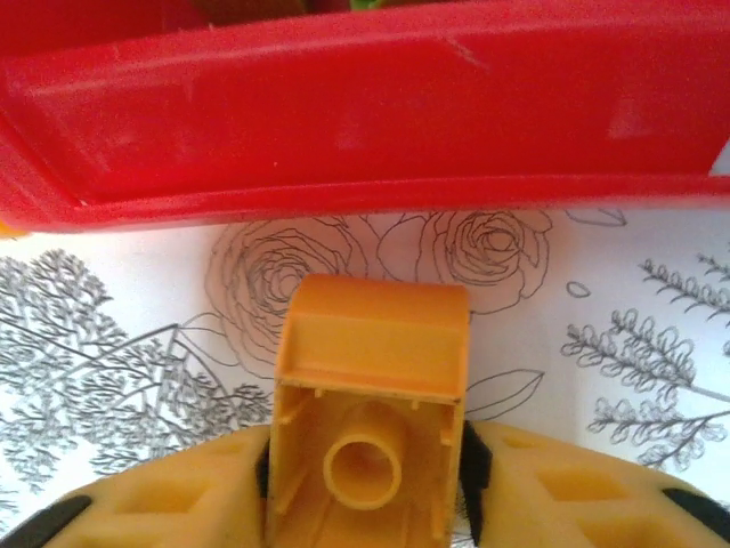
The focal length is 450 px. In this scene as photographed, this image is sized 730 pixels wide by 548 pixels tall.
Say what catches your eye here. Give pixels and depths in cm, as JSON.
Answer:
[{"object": "flower-printed counter", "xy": [592, 320], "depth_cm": 8.9}, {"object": "orange-yellow plastic lego brick", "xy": [371, 400], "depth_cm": 7.9}, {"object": "red rectangular plastic bin", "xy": [342, 126], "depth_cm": 5.2}]

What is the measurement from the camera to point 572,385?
0.295 ft

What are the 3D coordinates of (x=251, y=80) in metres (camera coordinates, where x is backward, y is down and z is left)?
(-0.049, -0.021, 0.013)

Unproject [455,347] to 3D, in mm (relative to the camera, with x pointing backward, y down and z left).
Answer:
(-73, 12, -14)

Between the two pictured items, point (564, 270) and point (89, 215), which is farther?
point (564, 270)

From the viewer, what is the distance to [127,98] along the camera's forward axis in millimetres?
52

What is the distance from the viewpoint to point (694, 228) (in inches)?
3.35

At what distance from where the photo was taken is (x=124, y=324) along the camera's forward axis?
0.103 metres

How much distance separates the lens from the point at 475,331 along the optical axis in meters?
0.092

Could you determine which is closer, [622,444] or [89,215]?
[89,215]

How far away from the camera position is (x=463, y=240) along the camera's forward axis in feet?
0.300

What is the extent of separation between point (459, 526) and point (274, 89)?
9.3 centimetres

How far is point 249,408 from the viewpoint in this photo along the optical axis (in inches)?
3.95

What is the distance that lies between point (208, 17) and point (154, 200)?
0.042 meters

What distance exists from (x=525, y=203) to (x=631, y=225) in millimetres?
39

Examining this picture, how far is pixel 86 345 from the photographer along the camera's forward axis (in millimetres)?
105

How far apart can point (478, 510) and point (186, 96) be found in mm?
81

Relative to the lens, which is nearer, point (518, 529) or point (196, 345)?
point (518, 529)
